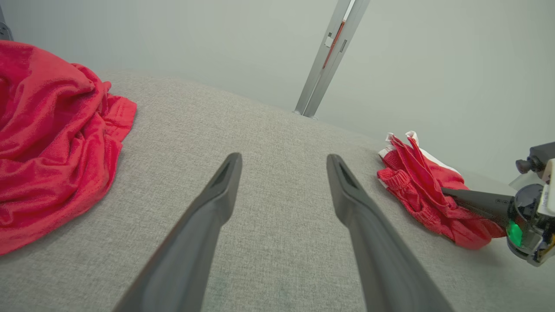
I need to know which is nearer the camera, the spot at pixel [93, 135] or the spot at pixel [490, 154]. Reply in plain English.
Of the two, the spot at pixel [93, 135] and the spot at pixel [490, 154], the one nearest the camera is the spot at pixel [93, 135].

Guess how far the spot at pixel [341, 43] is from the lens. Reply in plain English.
In this image, the depth of the spot at pixel [341, 43] is roughly 62.2 cm.

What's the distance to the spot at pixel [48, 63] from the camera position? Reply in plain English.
The estimated depth of the spot at pixel [48, 63] from the camera is 18.5 cm.

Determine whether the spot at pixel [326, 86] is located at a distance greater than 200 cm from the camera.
No.

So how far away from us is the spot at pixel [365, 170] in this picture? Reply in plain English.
The photo places the spot at pixel [365, 170] at a depth of 32.6 cm.

